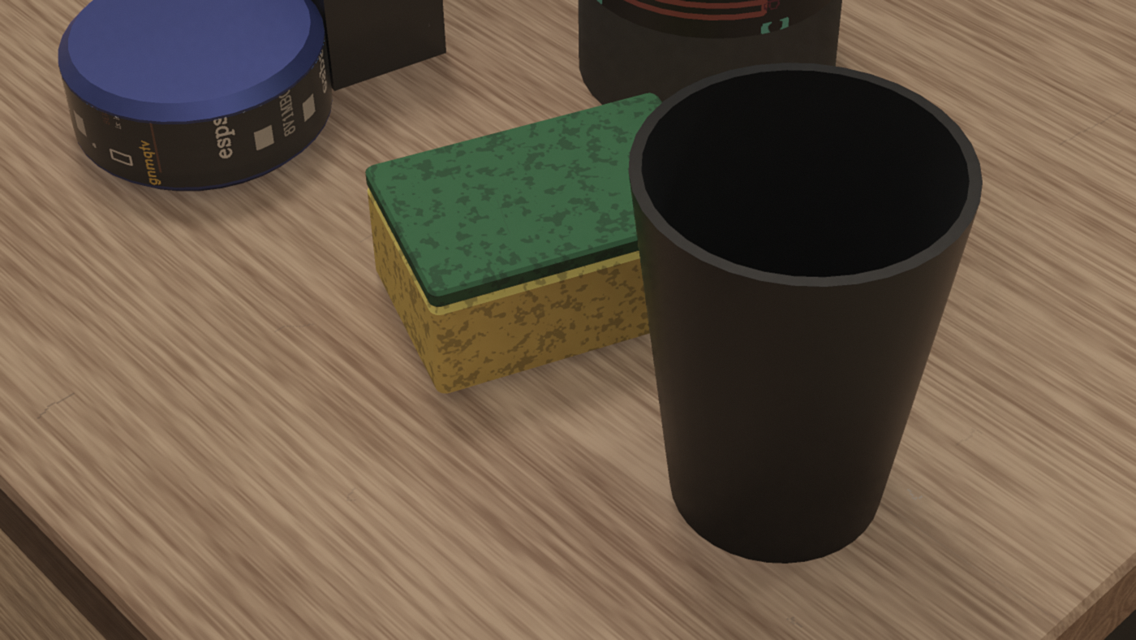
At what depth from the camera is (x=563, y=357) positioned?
0.55 meters

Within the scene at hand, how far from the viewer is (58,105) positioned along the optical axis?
2.120ft

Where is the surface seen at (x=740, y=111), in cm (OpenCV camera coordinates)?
(4.3, -5.2, 47.8)

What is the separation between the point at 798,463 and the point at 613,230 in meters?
0.10

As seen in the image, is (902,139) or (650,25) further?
(650,25)

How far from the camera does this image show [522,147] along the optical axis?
562 millimetres

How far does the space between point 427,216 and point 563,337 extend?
0.05 metres

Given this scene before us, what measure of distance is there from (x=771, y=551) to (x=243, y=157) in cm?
21.8

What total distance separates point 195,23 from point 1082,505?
313mm

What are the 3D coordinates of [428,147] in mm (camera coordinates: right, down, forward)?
(-46, -56, 628)

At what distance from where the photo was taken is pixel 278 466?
52.7cm

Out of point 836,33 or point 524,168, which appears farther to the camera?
point 836,33

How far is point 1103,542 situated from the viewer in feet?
1.66

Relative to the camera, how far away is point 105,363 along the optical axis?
55.7cm

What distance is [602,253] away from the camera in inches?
20.92

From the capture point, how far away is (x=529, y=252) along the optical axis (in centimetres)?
52.9

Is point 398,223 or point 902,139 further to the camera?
point 398,223
